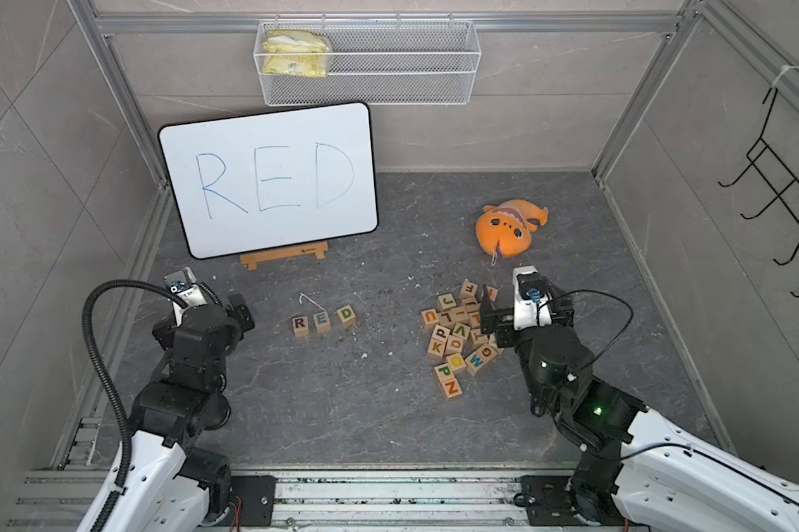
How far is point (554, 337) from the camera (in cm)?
58.5
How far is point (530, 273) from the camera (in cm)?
65.8
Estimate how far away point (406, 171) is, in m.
1.265
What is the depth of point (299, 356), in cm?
91.4
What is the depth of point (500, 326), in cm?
68.9
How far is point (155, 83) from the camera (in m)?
1.071
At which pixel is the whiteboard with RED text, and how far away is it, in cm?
(241, 184), 94.6 cm
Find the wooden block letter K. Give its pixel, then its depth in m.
(436, 350), 0.890 m
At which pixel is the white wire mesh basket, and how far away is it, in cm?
(435, 69), 90.1 cm
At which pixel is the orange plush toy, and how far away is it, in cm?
(506, 230), 100.9 cm
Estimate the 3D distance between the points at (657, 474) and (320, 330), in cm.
58.7
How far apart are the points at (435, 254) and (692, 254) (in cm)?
53.7
